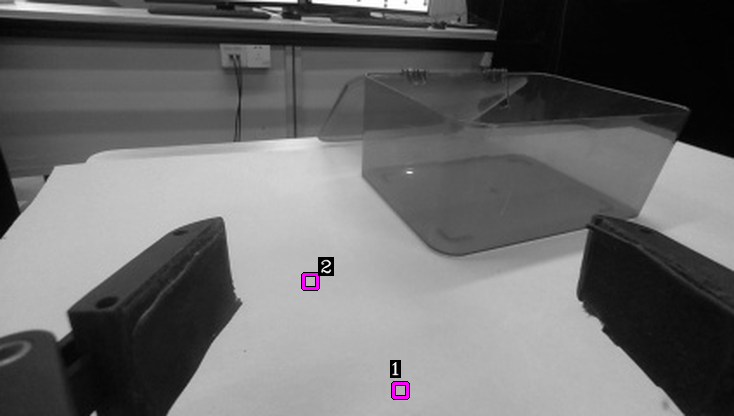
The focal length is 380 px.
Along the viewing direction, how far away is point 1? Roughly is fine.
About 17 centimetres.
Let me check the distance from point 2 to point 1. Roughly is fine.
~9 centimetres
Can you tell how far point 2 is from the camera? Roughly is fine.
Somewhere near 23 centimetres.
